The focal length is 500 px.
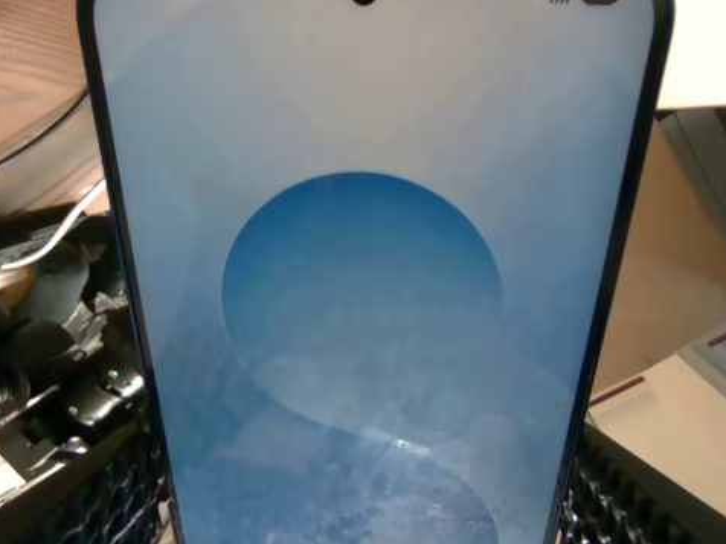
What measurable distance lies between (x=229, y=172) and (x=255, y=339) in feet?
0.09

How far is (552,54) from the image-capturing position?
0.06 meters

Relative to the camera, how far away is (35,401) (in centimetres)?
42.3

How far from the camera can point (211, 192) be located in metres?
0.07

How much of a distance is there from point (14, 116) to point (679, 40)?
0.75m

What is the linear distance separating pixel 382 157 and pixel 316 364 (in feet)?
0.11

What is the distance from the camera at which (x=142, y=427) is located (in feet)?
0.28

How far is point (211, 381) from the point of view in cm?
8.1

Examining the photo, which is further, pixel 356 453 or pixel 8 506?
pixel 356 453

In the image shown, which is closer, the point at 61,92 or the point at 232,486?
the point at 232,486

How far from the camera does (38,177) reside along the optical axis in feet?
1.45

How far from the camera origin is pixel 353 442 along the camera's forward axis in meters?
0.09

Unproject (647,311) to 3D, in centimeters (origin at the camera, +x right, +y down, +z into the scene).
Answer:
(50.6, 7.1, 87.5)

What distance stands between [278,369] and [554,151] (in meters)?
0.05

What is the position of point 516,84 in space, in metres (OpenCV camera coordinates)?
(0.020, -0.024, 0.064)

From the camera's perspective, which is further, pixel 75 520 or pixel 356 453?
pixel 356 453

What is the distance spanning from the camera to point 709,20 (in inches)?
22.22

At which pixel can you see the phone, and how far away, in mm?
(362,302), 76 mm
